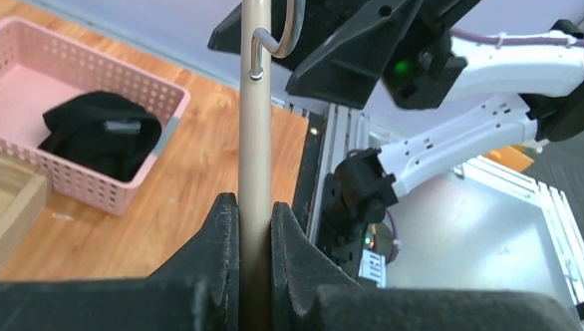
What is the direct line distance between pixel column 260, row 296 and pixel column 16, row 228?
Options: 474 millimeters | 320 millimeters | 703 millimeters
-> 474 millimeters
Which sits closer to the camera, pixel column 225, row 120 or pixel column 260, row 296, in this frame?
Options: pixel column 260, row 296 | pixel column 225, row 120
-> pixel column 260, row 296
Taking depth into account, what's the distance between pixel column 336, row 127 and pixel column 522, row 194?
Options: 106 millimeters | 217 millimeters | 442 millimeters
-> 442 millimeters
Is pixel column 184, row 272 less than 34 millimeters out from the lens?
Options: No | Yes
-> No
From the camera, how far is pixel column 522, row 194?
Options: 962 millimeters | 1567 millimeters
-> 962 millimeters
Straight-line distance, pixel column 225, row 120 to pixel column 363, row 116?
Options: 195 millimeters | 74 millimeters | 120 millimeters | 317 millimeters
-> 317 millimeters
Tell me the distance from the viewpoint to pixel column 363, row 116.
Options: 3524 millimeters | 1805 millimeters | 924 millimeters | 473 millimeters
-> 924 millimeters
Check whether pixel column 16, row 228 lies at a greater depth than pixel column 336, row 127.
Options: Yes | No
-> No
